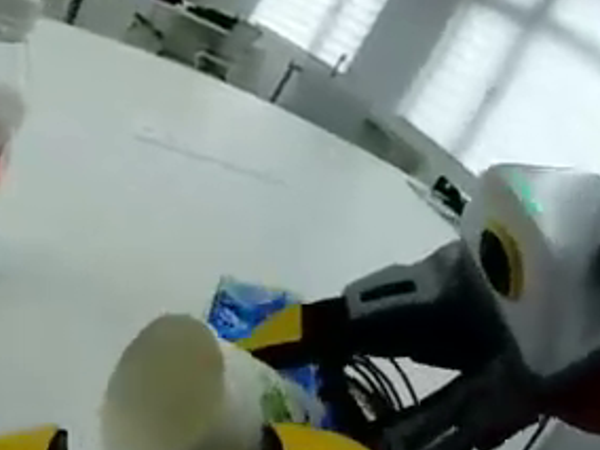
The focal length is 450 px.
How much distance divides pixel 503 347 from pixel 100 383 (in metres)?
0.22

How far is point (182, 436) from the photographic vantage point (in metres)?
0.14

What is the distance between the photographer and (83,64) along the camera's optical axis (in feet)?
2.32

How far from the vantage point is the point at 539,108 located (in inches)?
98.78

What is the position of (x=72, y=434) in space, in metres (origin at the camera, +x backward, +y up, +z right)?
(-0.197, -0.113, -0.114)

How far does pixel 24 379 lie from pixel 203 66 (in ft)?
11.09

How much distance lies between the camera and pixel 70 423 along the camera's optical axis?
0.659 ft

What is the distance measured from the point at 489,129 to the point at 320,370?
2.81 meters

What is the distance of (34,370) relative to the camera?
21.1 centimetres

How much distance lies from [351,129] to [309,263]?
68.46 inches

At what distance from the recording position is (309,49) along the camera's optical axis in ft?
13.34

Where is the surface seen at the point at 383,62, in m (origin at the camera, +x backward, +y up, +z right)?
(-3.441, 1.285, 0.735)

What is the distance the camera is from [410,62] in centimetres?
325.4

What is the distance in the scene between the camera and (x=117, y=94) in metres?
0.66

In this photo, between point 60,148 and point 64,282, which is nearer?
point 64,282

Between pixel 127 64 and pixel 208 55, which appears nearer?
pixel 127 64

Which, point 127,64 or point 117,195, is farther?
point 127,64

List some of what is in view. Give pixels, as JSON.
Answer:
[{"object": "blue packet", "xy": [250, 313]}]
